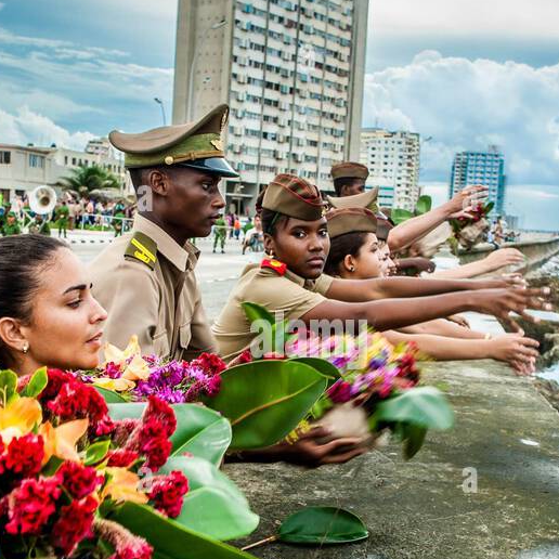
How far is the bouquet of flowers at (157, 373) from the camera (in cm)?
224.4
